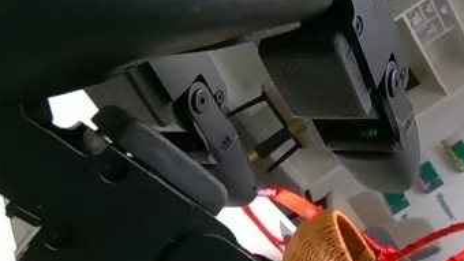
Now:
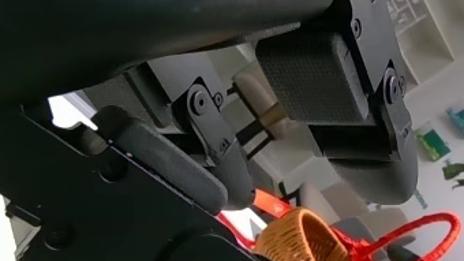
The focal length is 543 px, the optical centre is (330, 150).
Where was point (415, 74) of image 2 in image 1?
[443, 84]
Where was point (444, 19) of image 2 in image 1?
out of view
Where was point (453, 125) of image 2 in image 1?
out of view
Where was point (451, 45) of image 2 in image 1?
out of view
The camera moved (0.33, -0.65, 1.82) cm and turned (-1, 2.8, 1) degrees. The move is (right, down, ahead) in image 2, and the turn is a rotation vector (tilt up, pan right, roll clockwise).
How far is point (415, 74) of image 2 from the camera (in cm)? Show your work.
Same point in image 1: (443, 84)
Lens distortion: small
Corrected for the turn = (443, 84) rotated by (1, -2.8, -1) degrees = (415, 73)
Parallax in y = 73 - 74 = -1 px, too small to triangulate
Estimated depth ≈ 427.6 cm
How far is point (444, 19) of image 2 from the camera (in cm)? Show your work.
Same point in image 1: out of view, so can't triangulate
Estimated depth ≈ 426.2 cm
